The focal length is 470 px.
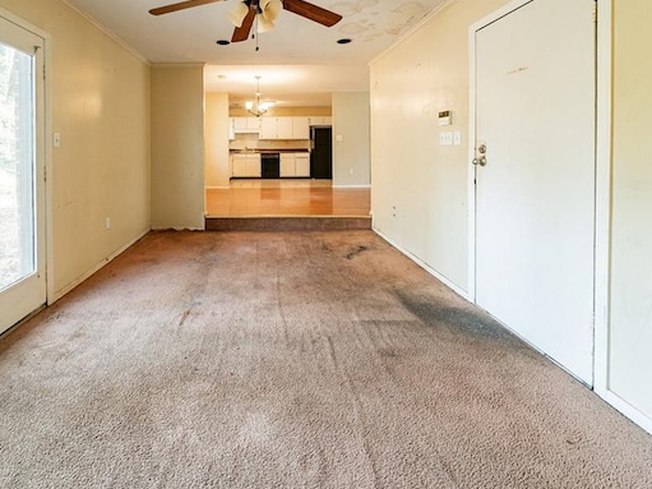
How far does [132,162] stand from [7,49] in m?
2.90

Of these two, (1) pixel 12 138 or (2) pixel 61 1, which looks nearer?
(1) pixel 12 138

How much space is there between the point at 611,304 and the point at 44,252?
3.39m

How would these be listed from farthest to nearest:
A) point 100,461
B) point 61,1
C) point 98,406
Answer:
1. point 61,1
2. point 98,406
3. point 100,461

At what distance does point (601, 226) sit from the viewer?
85.3 inches

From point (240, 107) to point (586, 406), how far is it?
12697 mm

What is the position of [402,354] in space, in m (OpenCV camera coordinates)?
(0.41, 0.59, 2.61)

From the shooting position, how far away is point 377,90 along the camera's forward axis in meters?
6.18

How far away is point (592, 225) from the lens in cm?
224

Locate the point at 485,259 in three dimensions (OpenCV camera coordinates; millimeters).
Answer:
(1084, 103, 3329)

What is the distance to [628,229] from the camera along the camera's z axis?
202 centimetres

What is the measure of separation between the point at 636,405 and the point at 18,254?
3.39 m

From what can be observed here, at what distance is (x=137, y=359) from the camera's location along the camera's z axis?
2453 mm

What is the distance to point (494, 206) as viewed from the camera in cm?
316

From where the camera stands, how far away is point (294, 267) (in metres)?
4.59

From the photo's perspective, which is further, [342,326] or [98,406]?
[342,326]

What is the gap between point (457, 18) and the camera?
365 centimetres

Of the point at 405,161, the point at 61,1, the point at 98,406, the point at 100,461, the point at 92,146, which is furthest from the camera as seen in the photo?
the point at 405,161

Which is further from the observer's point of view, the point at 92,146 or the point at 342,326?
the point at 92,146

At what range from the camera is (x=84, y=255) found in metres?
4.02

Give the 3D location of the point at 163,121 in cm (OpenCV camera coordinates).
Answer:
(-224, -169, 638)

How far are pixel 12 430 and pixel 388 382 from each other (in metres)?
1.59

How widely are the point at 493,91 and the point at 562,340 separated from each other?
5.20 feet
